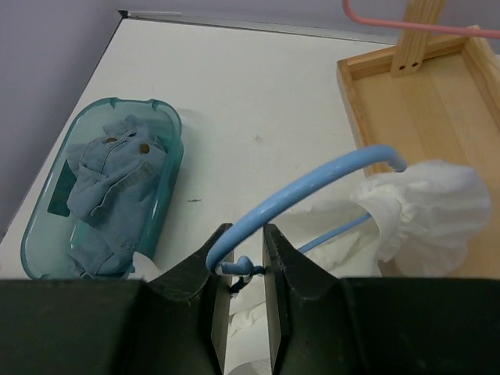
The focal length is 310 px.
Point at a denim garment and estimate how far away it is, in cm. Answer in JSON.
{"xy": [117, 168], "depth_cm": 51.1}
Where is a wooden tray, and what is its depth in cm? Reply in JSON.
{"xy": [438, 112], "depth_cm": 52.6}
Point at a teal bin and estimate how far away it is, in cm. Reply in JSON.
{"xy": [51, 233], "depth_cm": 58.3}
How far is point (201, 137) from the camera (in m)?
0.631
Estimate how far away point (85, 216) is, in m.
0.489
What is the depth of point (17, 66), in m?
0.659
